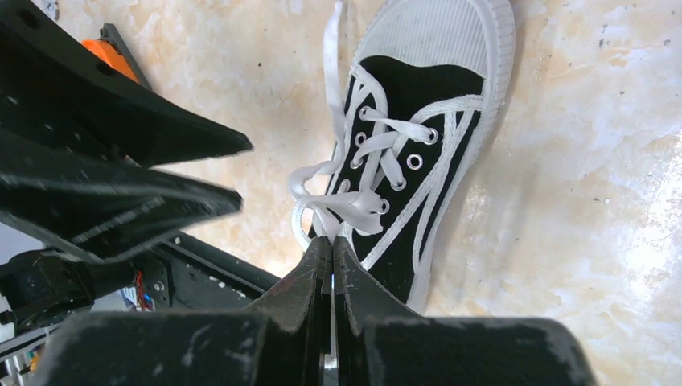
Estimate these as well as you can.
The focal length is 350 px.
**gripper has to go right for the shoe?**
yes

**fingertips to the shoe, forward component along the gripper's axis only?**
about 2.7 in

